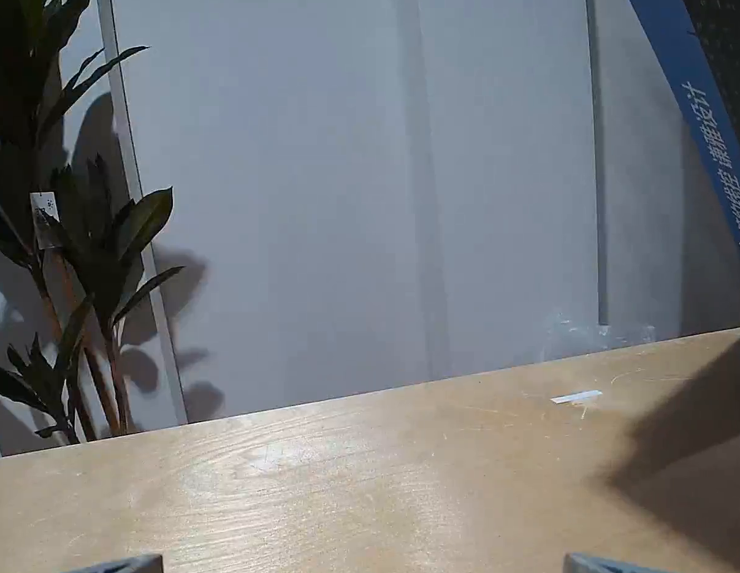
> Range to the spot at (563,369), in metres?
0.550 m.
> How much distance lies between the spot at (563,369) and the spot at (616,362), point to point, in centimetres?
5.3 cm.
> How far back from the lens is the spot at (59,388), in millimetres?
1325 mm.
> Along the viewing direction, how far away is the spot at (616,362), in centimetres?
55.5 cm.
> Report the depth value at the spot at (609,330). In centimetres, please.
161.7 cm.
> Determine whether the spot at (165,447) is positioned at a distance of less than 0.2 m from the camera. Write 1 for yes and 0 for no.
0
